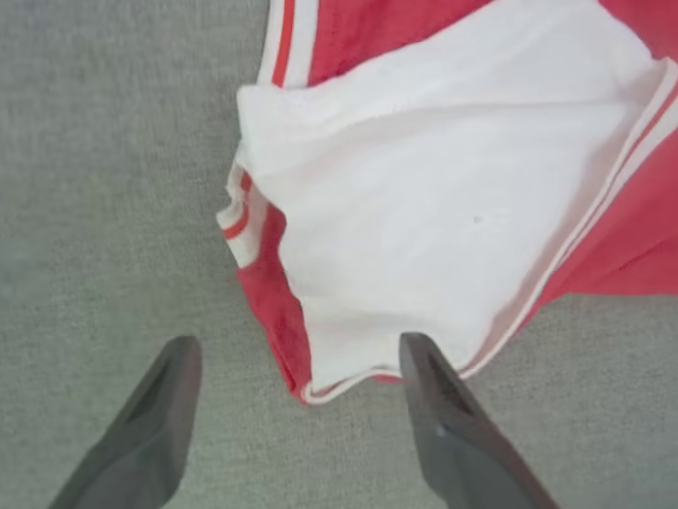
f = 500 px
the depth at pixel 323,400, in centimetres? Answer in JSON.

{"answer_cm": 18.9}

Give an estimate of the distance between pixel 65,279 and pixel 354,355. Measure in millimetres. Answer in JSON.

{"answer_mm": 108}

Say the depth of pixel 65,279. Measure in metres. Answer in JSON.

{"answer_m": 0.172}

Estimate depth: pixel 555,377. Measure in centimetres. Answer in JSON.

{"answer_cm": 21.1}

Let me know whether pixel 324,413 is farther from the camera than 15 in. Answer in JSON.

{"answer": false}

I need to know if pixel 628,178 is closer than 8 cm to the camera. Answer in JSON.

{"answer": false}

